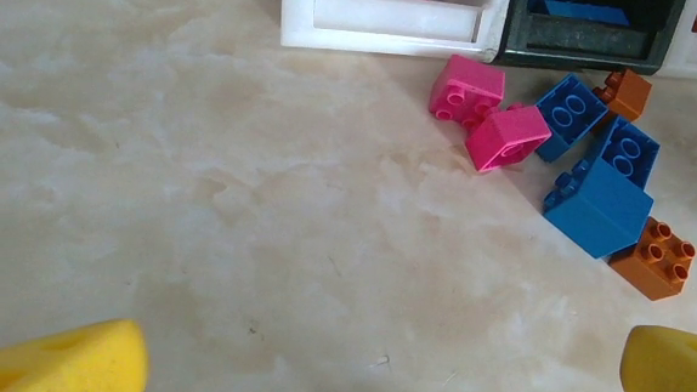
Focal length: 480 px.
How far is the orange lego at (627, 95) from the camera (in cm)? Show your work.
True span ≈ 3.1 cm
Endpoints: (599, 97), (649, 95)
Apparent span = √((649 - 599)² + (97 - 95)²) = 50 px
Distance from the camera = focal length · true span / apparent span = 480 · 3.1 / 50 = 29.8 cm
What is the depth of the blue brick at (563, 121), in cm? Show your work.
True span ≈ 3.2 cm
Endpoints: (541, 99), (580, 138)
Apparent span = √((580 - 541)² + (138 - 99)²) = 55 px
Distance from the camera = focal length · true span / apparent span = 480 · 3.2 / 55 = 27.9 cm
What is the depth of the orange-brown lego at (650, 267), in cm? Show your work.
True span ≈ 3.6 cm
Endpoints: (635, 287), (677, 236)
Apparent span = √((677 - 635)² + (287 - 236)²) = 66 px
Distance from the camera = focal length · true span / apparent span = 480 · 3.6 / 66 = 26.2 cm
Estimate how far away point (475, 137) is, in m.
0.262
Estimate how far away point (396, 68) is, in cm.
28.5
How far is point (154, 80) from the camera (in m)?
0.237
